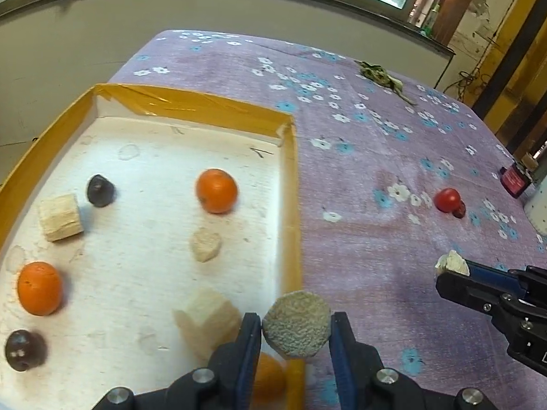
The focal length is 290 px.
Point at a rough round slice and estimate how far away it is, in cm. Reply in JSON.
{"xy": [296, 324], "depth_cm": 11.3}
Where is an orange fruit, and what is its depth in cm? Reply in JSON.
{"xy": [216, 186], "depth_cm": 20.5}
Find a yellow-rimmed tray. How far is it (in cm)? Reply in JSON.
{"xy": [129, 271], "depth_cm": 17.6}
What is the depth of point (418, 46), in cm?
107.9
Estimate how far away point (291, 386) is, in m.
0.14
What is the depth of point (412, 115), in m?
0.49
